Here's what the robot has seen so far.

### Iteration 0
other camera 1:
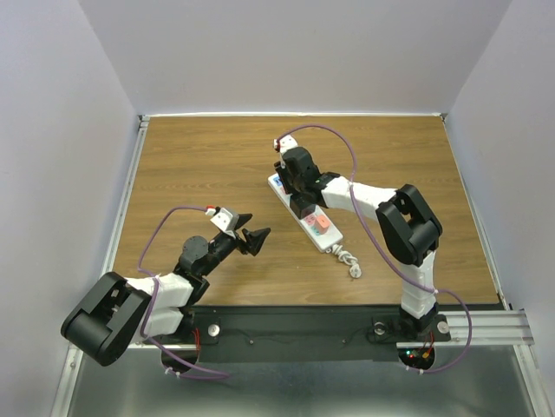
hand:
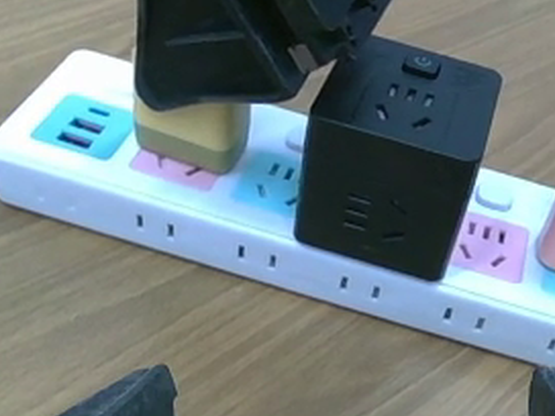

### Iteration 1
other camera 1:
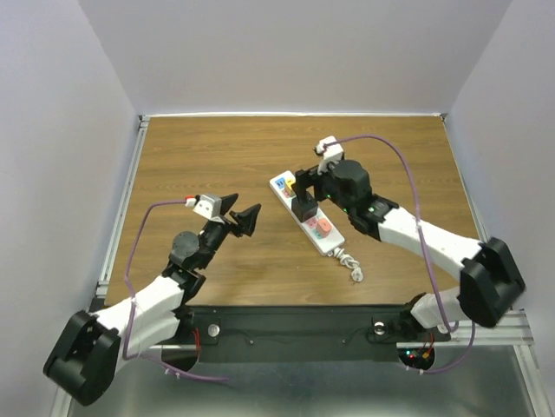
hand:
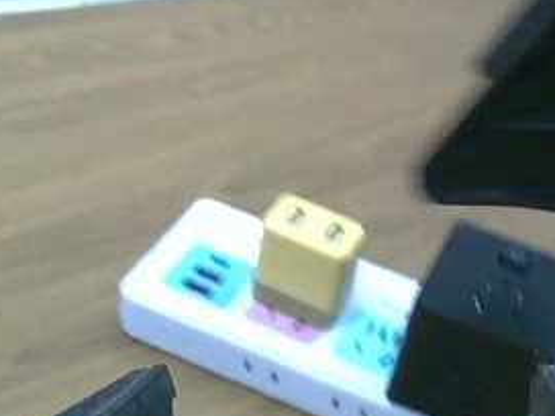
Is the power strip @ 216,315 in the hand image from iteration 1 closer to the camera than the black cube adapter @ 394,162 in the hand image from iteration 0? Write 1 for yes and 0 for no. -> 0
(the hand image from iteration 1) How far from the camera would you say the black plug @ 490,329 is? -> 28 centimeters
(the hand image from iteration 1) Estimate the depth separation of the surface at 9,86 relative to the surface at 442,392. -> 22 centimeters
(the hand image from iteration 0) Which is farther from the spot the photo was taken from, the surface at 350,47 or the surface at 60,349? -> The surface at 60,349
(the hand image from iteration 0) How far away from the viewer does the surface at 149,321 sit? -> 31 centimeters
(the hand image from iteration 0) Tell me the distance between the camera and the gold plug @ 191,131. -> 32 centimeters
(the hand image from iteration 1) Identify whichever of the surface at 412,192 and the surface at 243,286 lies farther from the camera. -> The surface at 412,192
